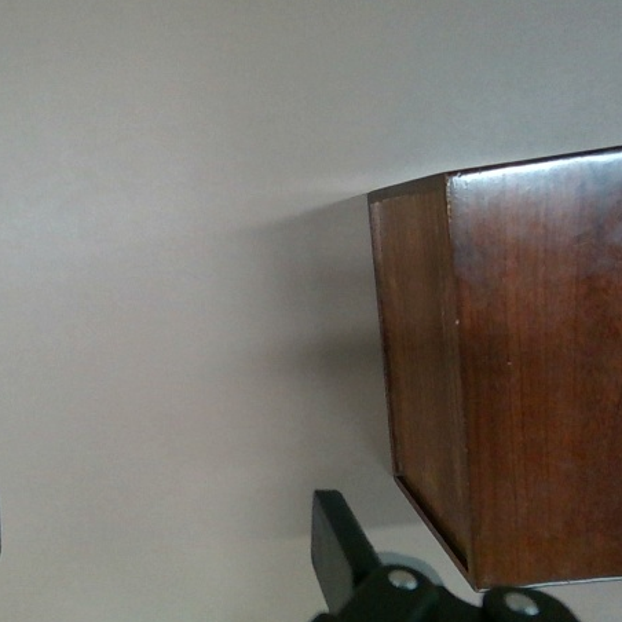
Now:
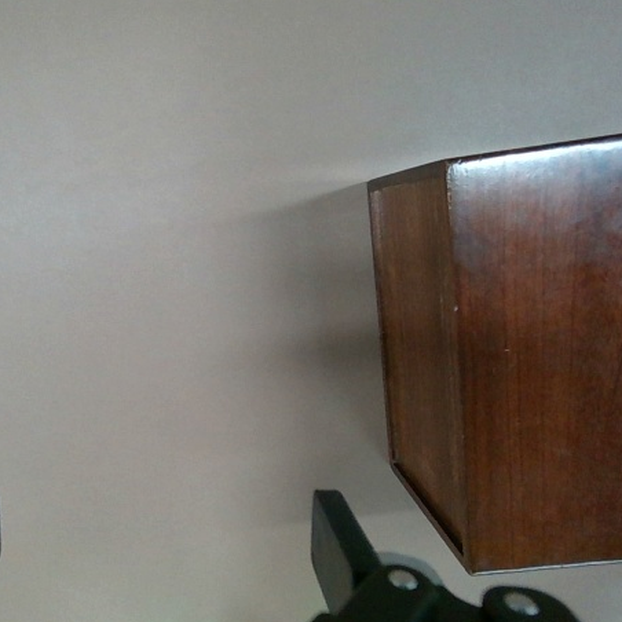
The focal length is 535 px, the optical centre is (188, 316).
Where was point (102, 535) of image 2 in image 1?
[103, 549]
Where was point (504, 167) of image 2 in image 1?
[503, 179]
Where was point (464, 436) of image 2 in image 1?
[467, 451]
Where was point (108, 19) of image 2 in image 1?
[108, 34]
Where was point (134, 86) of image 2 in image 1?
[134, 99]
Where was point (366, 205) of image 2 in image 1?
[367, 217]
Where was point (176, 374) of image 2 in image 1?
[178, 387]
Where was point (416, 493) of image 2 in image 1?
[419, 507]
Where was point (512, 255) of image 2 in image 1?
[513, 267]
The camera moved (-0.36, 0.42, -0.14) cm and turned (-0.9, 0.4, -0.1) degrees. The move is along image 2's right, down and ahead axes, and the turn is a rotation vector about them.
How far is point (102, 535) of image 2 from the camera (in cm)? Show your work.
In image 1: (103, 549)
Lens distortion: small
Without the rotation = (103, 549) rotated by (0.9, -0.4, 0.1) degrees = (99, 539)
Shift in y = 539 - 535 = 4 px, too small to triangulate
Depth by eye ≈ 69.1 cm
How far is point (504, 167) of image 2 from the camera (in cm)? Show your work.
In image 1: (503, 179)
Lens distortion: small
Without the rotation = (503, 179) rotated by (0.9, -0.4, 0.1) degrees = (500, 171)
Shift in x = 500 - 504 = -4 px, too small to triangulate
Depth by eye ≈ 39.3 cm
